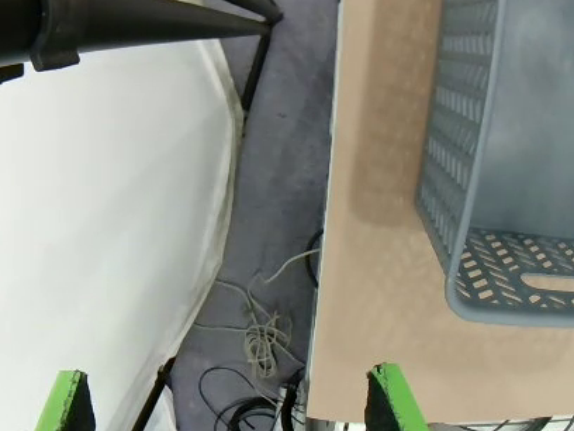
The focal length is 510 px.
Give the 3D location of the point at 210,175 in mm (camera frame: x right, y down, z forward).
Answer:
(-158, -84, 1050)

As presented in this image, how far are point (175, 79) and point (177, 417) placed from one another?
1134 millimetres

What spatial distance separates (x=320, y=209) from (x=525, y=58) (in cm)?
99.0

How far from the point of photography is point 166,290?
989 millimetres

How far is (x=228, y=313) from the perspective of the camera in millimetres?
1399

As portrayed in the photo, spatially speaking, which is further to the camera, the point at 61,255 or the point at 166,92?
the point at 166,92

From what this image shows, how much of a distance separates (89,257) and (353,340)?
318 millimetres

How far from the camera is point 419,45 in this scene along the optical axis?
337 millimetres

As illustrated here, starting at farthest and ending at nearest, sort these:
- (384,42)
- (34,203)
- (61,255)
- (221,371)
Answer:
(221,371) → (61,255) → (34,203) → (384,42)

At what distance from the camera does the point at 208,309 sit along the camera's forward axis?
139.5cm

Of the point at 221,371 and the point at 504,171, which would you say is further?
the point at 221,371

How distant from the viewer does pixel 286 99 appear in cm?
122.0

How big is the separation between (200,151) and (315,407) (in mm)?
611

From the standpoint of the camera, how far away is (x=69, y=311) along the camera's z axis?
532mm

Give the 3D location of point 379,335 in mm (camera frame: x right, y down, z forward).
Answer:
(78, 100, 416)

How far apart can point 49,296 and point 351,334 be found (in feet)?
0.99

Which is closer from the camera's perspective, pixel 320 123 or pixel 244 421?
pixel 320 123

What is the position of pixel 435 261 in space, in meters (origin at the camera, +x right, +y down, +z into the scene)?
(0.118, 0.035, 0.393)

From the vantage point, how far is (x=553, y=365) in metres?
0.43

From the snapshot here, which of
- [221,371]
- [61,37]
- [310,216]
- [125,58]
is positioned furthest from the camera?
[221,371]

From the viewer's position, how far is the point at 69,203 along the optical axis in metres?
0.49

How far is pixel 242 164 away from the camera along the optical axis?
1.27m

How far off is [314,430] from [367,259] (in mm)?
379
